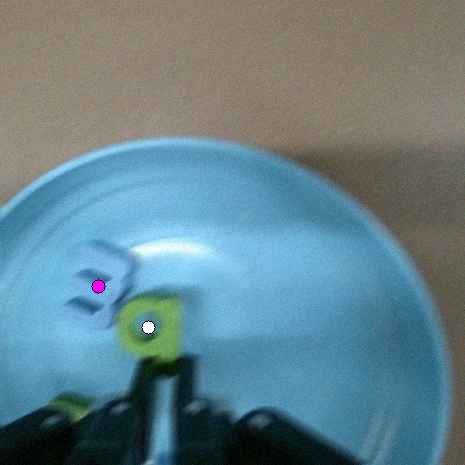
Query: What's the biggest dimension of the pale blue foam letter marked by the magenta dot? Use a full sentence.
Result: The true length of the pale blue foam letter marked by the magenta dot, not its pixel size, is 3.8 cm.
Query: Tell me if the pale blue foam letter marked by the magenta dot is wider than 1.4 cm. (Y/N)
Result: Y
